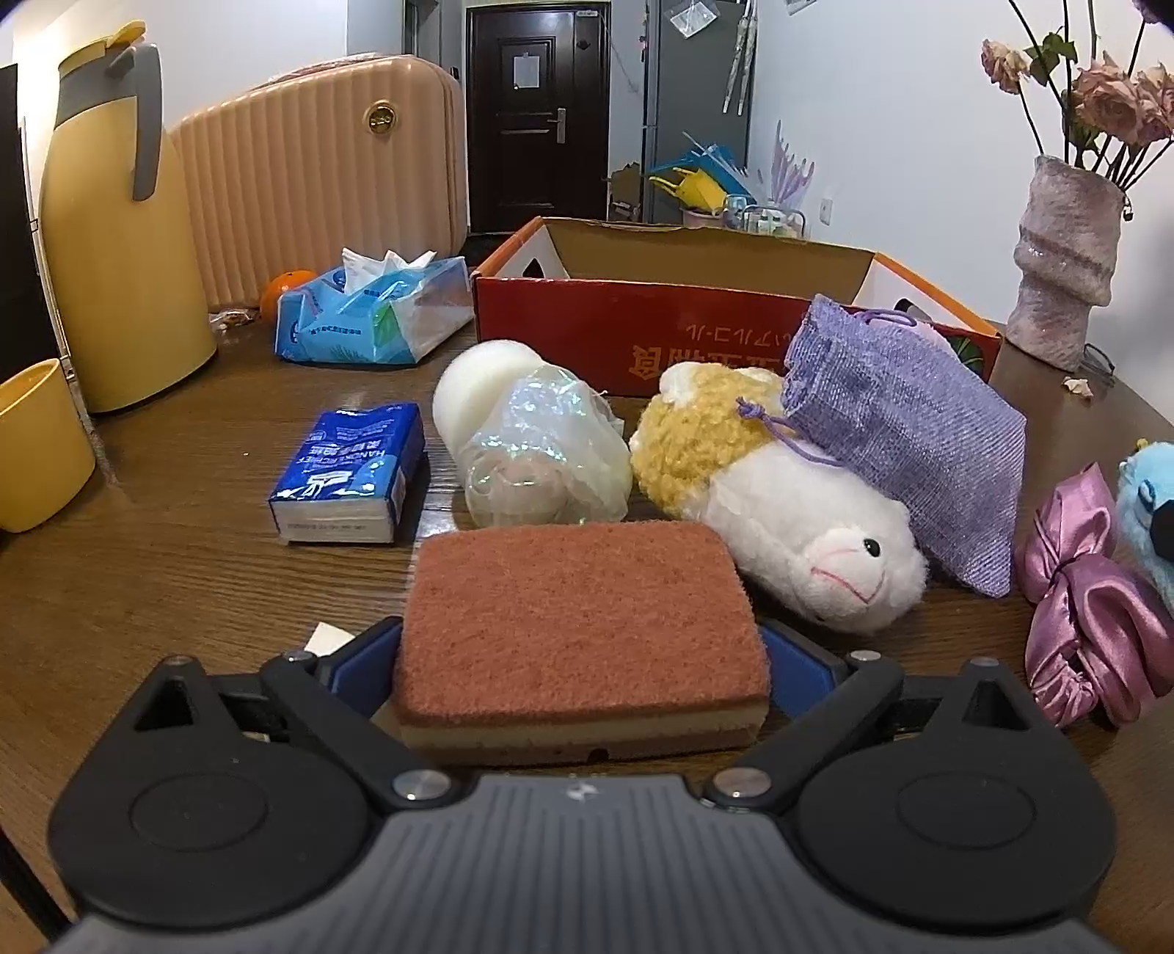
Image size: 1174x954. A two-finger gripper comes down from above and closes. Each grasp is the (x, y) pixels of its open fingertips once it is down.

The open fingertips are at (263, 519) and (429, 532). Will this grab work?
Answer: Yes

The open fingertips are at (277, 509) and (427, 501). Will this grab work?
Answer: Yes

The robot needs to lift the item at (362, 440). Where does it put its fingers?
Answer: [[262, 519], [433, 514]]

